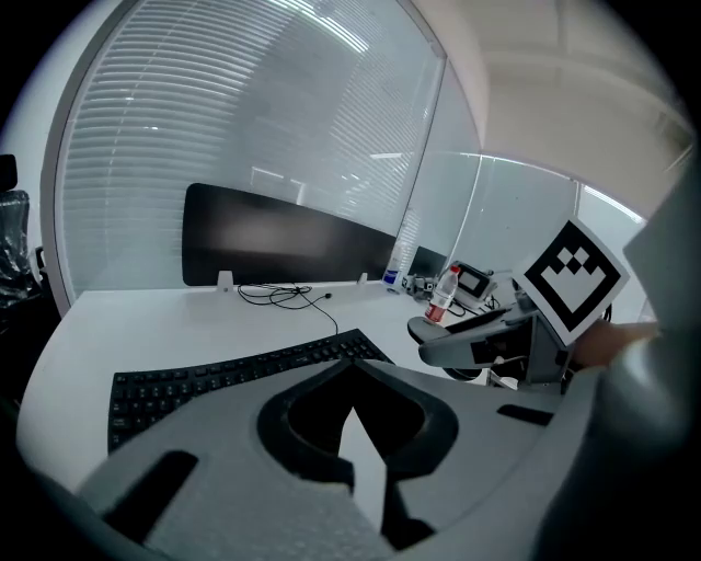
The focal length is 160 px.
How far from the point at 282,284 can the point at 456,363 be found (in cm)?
47.9

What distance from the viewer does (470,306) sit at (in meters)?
0.92

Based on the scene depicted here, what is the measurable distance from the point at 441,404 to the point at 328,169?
58.6 cm

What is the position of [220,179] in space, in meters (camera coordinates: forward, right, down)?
(0.296, -0.310, -0.240)

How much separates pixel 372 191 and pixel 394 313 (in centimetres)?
48.7

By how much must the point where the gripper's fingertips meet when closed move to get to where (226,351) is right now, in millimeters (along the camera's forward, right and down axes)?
(117, -218, 67)

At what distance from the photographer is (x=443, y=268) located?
66.46 inches

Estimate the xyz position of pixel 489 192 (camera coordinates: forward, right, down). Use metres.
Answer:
(1.369, 1.508, -0.957)

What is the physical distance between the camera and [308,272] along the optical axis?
21.19 inches

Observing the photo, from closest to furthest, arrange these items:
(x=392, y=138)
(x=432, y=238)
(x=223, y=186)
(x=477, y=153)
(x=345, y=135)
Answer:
(x=223, y=186) < (x=345, y=135) < (x=392, y=138) < (x=432, y=238) < (x=477, y=153)

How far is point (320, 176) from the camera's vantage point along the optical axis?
1.515ft

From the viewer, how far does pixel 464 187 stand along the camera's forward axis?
4.291ft

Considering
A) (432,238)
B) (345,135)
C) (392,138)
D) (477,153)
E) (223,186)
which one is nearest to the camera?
(223,186)

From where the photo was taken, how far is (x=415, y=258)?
1054 millimetres

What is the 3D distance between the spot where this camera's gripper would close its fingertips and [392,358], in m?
0.27

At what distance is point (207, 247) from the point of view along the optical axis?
0.31 metres

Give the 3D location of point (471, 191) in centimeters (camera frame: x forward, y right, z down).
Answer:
(148.9, 135.7, -99.8)

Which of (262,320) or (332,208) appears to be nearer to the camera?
(262,320)

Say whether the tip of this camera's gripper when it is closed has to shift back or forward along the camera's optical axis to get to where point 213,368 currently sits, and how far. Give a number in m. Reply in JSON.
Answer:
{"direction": "forward", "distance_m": 0.060}

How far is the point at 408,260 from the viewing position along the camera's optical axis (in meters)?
1.02

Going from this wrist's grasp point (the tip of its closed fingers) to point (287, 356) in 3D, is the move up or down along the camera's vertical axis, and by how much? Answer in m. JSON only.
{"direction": "down", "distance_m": 0.071}

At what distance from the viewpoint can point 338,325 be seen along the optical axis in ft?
1.34

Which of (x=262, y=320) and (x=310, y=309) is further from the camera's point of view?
(x=310, y=309)

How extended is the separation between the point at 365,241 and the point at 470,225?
1638mm

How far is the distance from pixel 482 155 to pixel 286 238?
7.602 ft

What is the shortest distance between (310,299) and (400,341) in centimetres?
28.2

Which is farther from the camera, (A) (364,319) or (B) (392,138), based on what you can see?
(B) (392,138)
